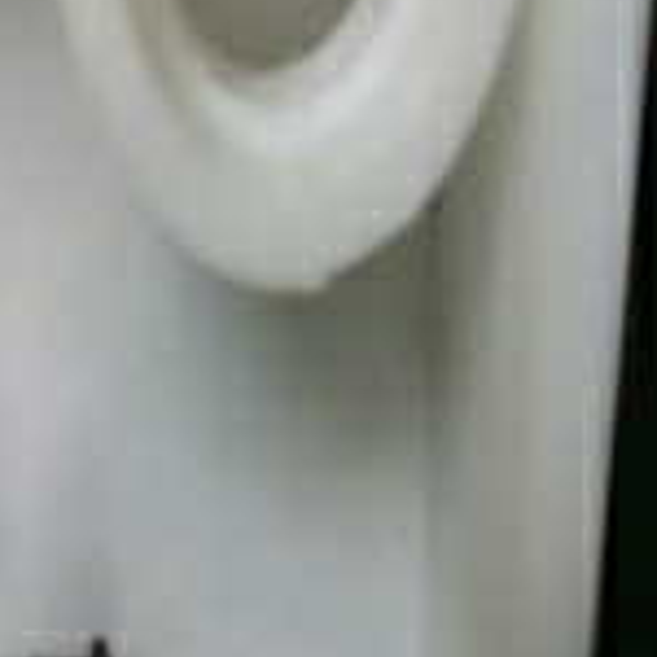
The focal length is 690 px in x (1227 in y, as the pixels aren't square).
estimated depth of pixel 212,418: 88 mm
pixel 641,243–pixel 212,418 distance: 59 mm
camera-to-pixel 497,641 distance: 99 mm
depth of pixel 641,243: 97 mm
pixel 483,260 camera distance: 90 mm
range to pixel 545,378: 93 mm
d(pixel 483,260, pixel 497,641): 31 mm
